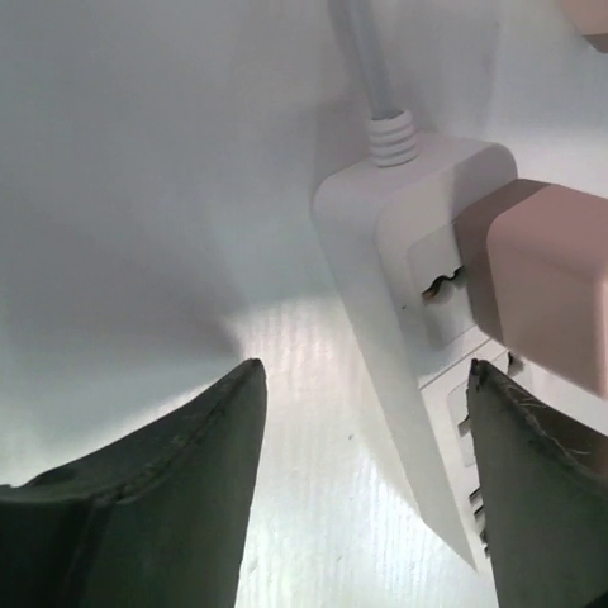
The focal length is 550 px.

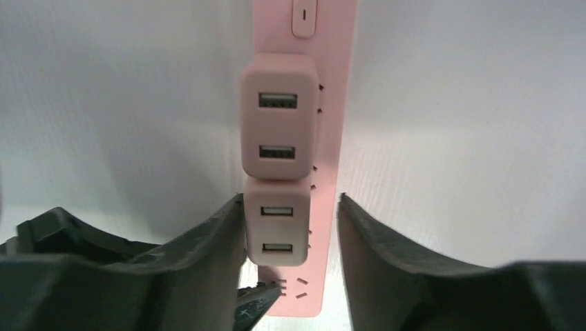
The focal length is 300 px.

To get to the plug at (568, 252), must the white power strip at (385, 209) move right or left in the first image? Right.
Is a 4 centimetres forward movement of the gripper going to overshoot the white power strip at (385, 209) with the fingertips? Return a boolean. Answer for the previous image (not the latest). True
